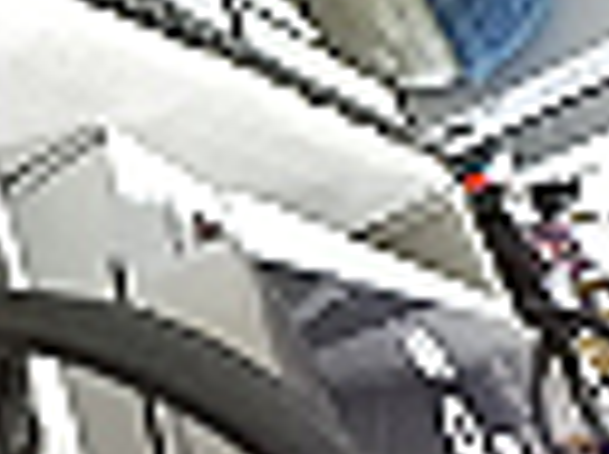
camera range to the spot at pixel 439,246: 44.4 cm.
depth difference (the spot at pixel 362,43 farther than the spot at pixel 420,178): 8.6 cm.
the spot at pixel 439,188 z distance from camera: 44.4 cm.
depth of the spot at pixel 449,217: 44.1 cm.
the spot at pixel 410,4 observed depth: 49.1 cm.
direct distance the spot at pixel 362,43–the spot at pixel 439,188: 11.9 cm.
camera range to the spot at pixel 478,33: 49.7 cm.
